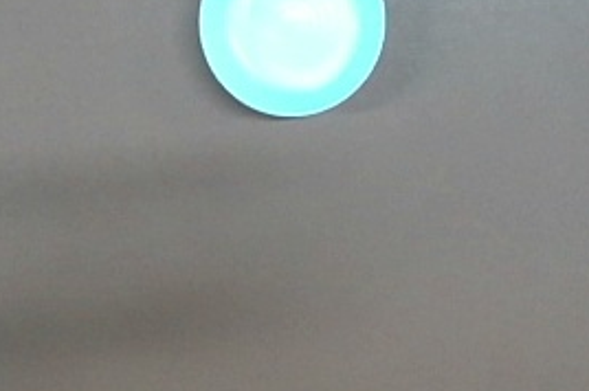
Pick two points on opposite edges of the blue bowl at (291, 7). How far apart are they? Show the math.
Actual size ≈ 12.3 cm
Edges: (201, 21), (385, 21)
Size in pixels = 385 - 201 = 184 px
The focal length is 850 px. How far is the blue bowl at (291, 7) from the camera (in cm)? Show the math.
Distance from the camera = focal length * actual size / size in pixels = 850 * 12.3 / 184 = 56.8 cm
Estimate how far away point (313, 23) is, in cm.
57.7
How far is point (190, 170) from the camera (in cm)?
61.1
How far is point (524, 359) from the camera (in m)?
0.629
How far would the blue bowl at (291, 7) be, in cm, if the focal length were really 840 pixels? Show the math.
Distance from the camera = focal length * actual size / size in pixels = 840 * 12.3 / 184 = 56.2 cm
